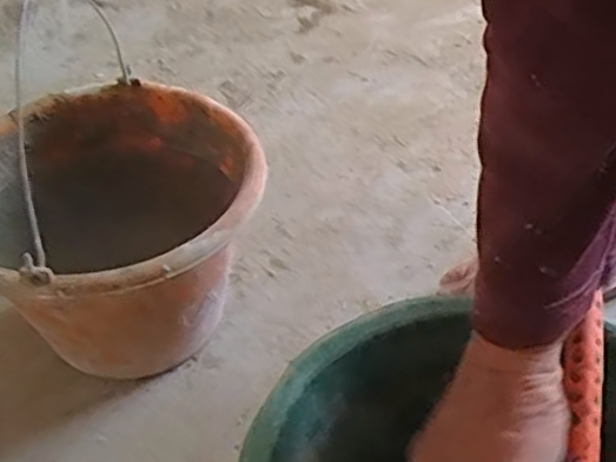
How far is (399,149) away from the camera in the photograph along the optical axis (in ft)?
2.732

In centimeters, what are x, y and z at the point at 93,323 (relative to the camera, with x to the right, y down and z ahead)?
(-15.9, 6.9, 54.1)

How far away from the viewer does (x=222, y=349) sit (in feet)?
2.069

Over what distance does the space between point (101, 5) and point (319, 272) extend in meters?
0.603

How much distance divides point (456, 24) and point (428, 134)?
0.235 meters

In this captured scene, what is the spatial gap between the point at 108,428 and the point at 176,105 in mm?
270

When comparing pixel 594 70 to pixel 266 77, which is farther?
pixel 266 77

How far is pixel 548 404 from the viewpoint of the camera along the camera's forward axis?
0.334 m

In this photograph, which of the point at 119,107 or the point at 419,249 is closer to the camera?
the point at 119,107

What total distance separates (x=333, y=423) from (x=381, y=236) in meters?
0.316

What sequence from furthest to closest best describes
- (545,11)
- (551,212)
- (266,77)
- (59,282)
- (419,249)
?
(266,77), (419,249), (59,282), (551,212), (545,11)

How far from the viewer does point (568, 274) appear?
32.8 cm

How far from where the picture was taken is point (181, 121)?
620 millimetres

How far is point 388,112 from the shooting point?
0.875 m

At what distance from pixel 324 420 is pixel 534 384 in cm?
13.5

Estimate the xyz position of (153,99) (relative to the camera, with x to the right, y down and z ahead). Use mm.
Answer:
(-133, -113, 628)

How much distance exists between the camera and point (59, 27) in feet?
3.378

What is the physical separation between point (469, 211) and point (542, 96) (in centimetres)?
43.5

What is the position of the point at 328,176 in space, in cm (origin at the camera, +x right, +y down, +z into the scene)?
(2.2, -6.1, 81.7)

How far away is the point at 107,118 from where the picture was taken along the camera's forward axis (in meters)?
0.638

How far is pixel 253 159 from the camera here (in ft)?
1.859

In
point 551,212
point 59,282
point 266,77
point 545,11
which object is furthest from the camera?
point 266,77

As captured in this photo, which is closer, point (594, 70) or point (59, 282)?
point (594, 70)
